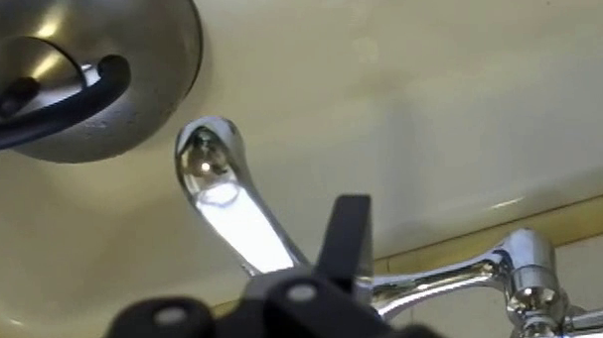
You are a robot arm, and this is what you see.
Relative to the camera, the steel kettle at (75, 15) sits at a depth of 58.6 centimeters.
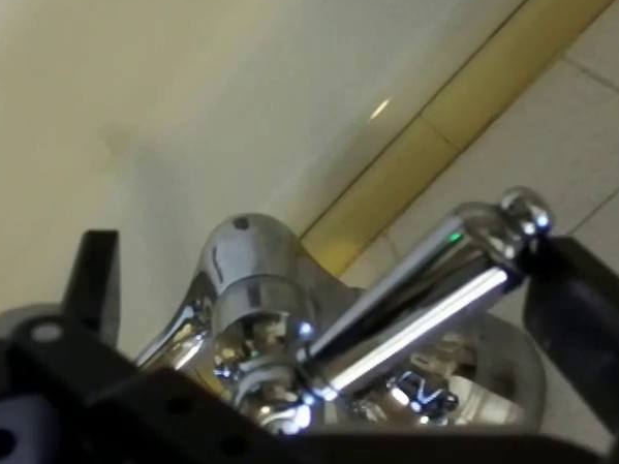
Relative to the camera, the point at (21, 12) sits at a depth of 46.5 centimeters.
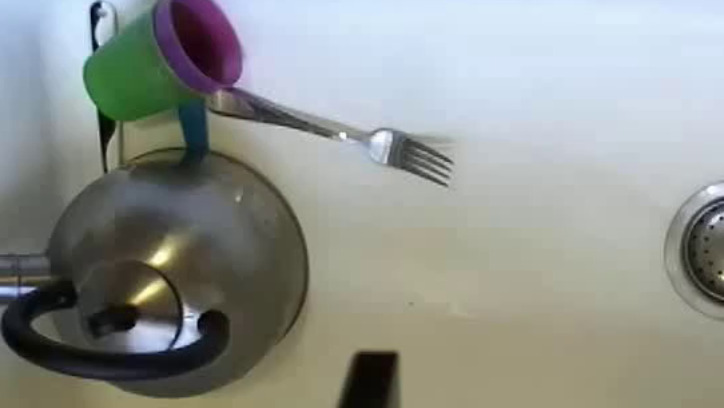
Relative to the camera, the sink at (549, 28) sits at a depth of 71.8 centimeters.
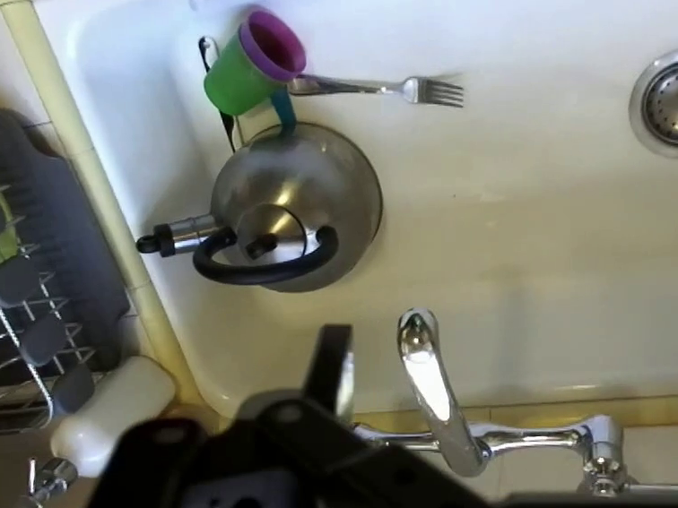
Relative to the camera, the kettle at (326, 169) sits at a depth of 73.6 centimeters.
